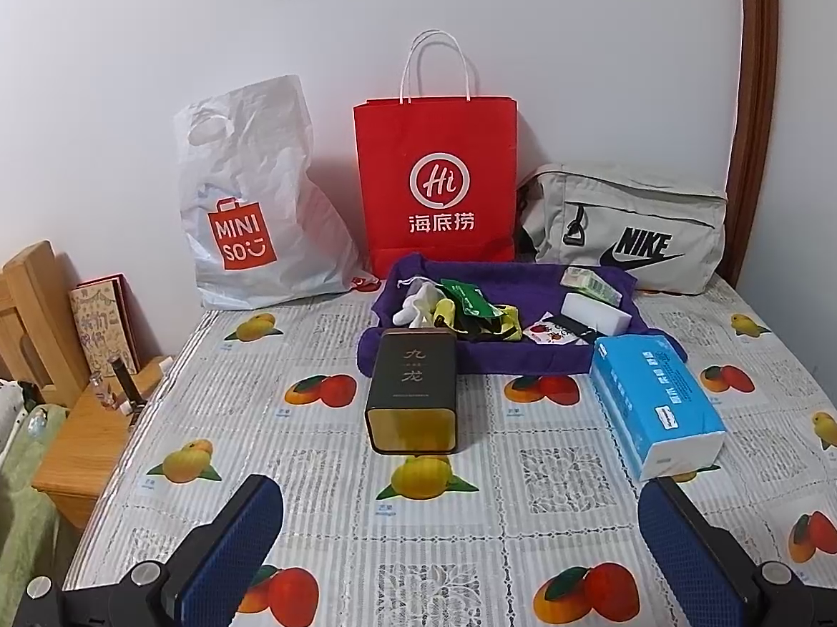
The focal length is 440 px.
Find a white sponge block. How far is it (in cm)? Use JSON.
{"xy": [612, 322], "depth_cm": 52.0}
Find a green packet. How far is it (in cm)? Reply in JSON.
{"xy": [469, 299], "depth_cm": 55.4}
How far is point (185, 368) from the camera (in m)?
0.503
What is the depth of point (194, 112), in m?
0.407
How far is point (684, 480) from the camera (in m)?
0.371
